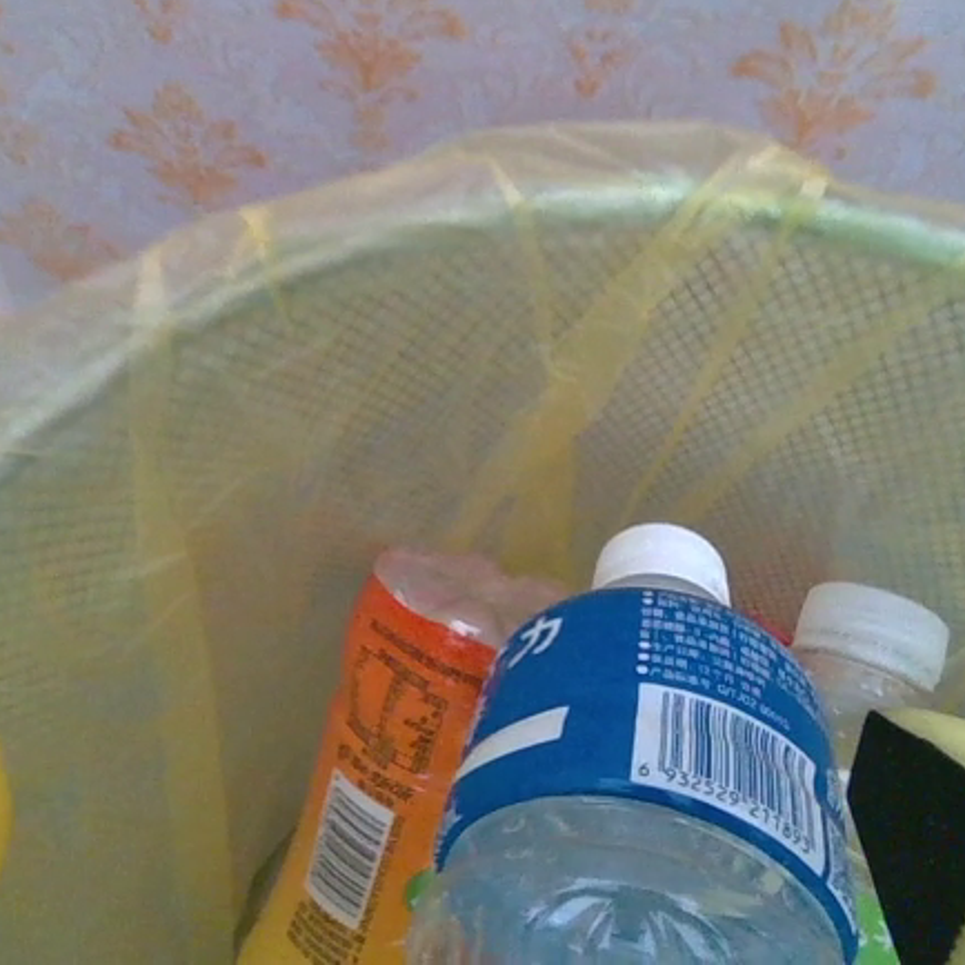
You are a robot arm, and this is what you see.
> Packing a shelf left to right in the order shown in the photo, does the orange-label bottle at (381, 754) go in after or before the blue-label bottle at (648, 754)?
before
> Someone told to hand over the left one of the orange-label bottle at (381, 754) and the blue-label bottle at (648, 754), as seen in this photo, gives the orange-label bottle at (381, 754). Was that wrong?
no
